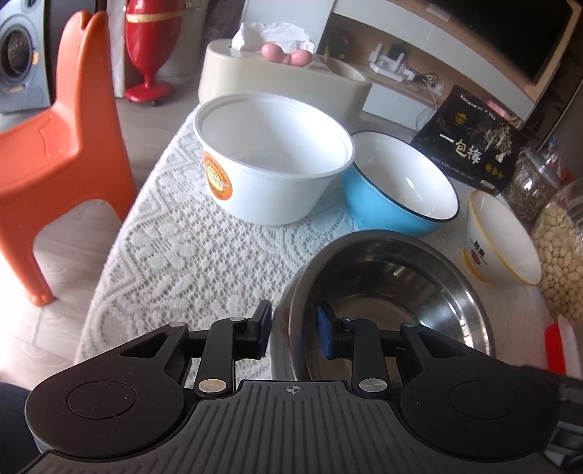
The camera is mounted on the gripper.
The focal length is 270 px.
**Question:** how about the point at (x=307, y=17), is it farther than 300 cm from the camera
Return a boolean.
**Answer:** False

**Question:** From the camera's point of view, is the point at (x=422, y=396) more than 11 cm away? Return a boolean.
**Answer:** False

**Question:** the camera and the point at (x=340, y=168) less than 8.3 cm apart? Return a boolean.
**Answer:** False

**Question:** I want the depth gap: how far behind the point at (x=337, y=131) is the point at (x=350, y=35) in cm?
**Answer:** Something like 109.6 cm.

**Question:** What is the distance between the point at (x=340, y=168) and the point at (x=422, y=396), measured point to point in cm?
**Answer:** My estimate is 17.7 cm.

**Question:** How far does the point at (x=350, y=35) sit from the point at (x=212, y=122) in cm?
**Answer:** The distance is about 170.6 cm.

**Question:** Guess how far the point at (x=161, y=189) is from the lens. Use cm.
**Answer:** Approximately 24.6 cm.

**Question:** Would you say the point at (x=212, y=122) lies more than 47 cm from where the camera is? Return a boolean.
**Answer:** False

